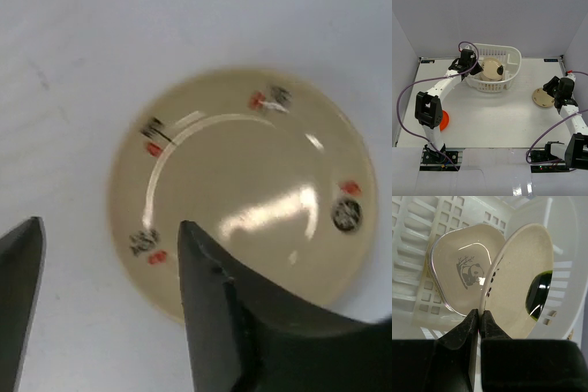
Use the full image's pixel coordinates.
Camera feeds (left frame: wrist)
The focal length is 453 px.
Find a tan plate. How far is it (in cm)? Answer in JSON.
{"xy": [257, 187], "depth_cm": 27.5}
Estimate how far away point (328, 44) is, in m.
0.272
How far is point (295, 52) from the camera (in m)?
0.279
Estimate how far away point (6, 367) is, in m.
0.104
